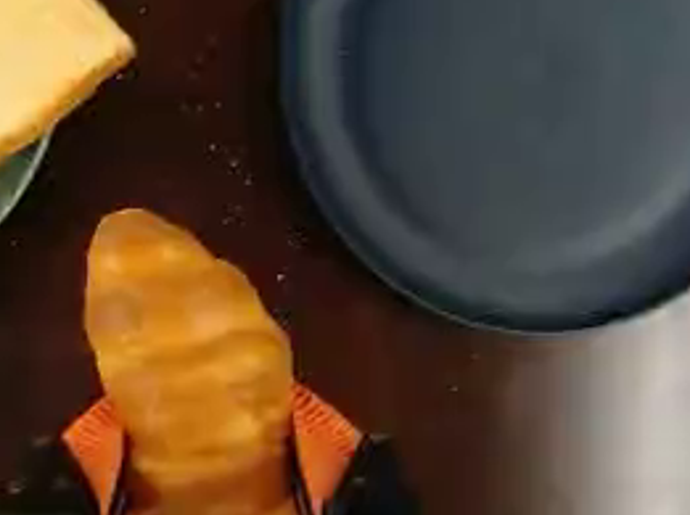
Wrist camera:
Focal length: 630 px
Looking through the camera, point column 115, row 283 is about 154 mm away.
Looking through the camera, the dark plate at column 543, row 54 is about 344 mm away.
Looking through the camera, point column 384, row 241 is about 317 mm away.
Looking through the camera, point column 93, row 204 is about 290 mm away.
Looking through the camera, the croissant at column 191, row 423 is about 151 mm away.
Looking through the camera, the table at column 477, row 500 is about 341 mm away.
